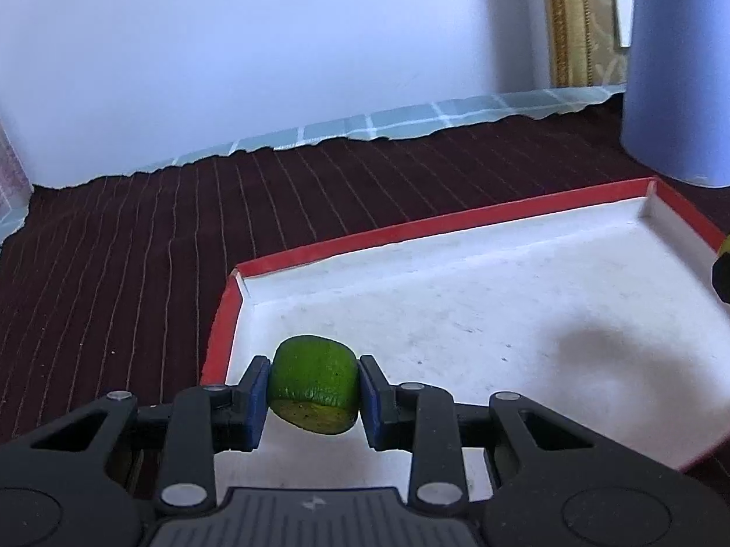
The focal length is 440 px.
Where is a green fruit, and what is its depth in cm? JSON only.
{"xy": [315, 375], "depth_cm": 13.2}
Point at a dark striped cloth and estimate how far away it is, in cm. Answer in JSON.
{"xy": [102, 296], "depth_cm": 34.6}
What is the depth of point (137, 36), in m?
0.738
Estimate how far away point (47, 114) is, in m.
0.855
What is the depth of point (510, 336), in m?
0.223
